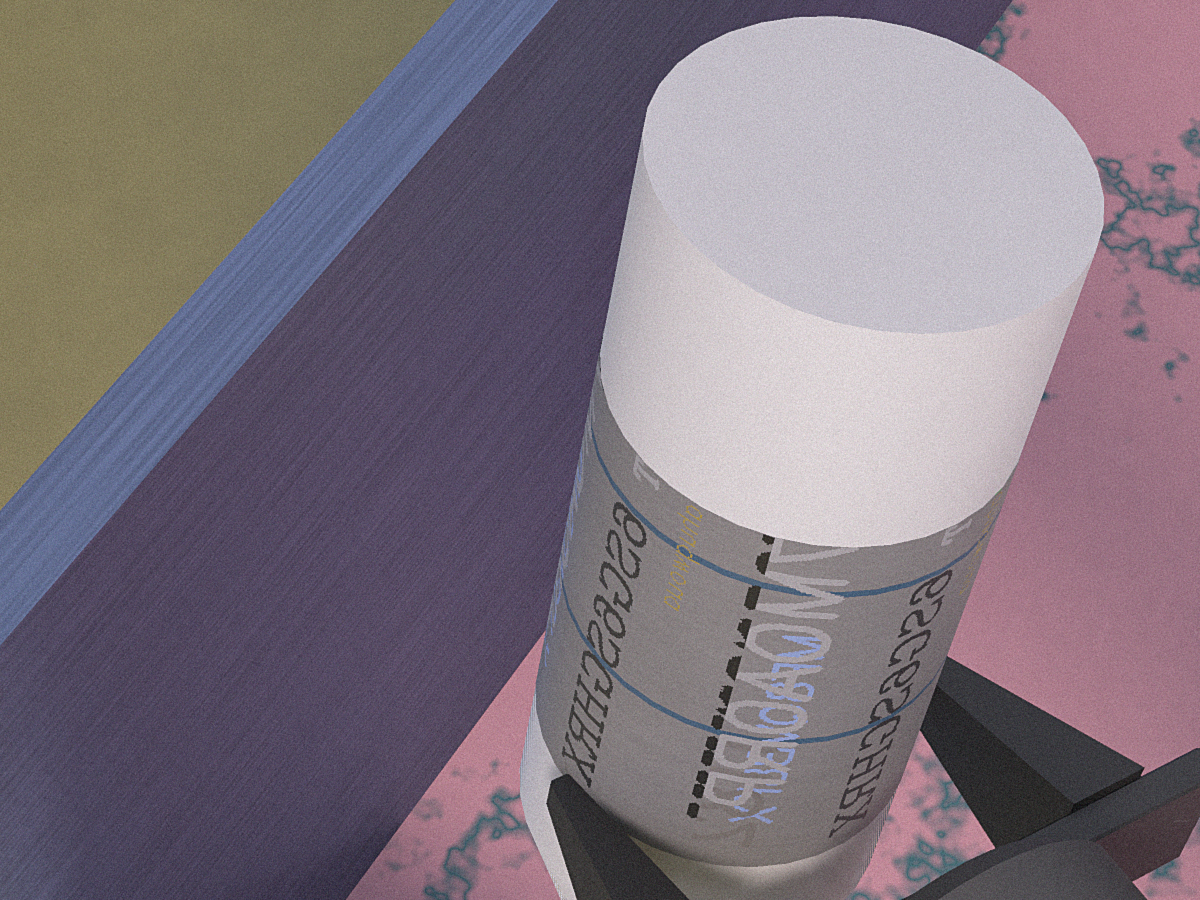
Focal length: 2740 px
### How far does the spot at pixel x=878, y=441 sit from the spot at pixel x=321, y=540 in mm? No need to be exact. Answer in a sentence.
The actual distance between the spot at pixel x=321, y=540 and the spot at pixel x=878, y=441 is close to 329 mm.

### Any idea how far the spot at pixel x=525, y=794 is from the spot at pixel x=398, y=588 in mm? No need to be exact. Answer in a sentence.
The real-world distance between the spot at pixel x=525, y=794 and the spot at pixel x=398, y=588 is approximately 279 mm.

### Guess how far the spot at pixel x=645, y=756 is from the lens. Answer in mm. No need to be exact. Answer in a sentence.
Seen from the camera, the spot at pixel x=645, y=756 lies at a depth of 400 mm.

